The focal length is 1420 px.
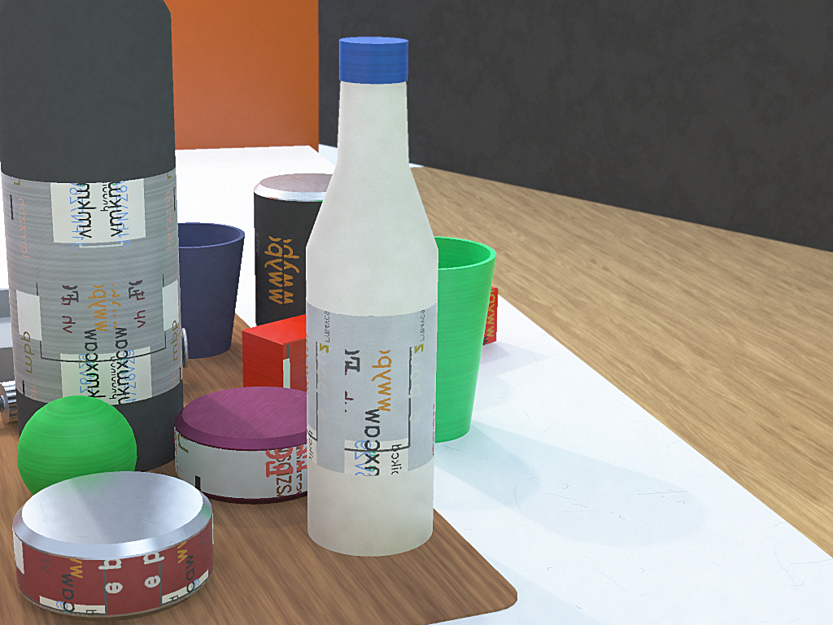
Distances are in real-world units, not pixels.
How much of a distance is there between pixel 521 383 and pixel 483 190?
4.292m

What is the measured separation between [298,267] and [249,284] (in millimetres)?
205

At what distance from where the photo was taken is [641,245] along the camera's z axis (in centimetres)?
436.2

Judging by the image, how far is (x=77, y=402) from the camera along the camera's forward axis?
26.69 inches

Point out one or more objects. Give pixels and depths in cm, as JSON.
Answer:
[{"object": "can", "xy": [113, 545], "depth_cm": 58.0}, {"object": "bottle", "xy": [371, 323], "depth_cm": 62.0}]

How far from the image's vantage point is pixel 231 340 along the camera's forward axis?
0.947m

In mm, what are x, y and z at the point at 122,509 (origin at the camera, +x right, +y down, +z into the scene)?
(-127, 85, 612)

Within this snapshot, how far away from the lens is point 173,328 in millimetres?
743

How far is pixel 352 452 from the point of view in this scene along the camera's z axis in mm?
638

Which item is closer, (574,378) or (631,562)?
(631,562)

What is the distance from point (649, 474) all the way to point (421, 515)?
154 millimetres

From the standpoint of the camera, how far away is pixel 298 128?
1.714 m

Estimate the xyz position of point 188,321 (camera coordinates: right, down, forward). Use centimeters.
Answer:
(-14.7, 0.5, 91.2)

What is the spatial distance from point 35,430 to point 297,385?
0.208 metres

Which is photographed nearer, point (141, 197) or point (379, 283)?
point (379, 283)

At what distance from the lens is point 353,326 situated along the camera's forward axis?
0.621 metres

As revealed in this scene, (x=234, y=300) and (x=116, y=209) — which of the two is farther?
(x=234, y=300)

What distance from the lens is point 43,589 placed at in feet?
1.928
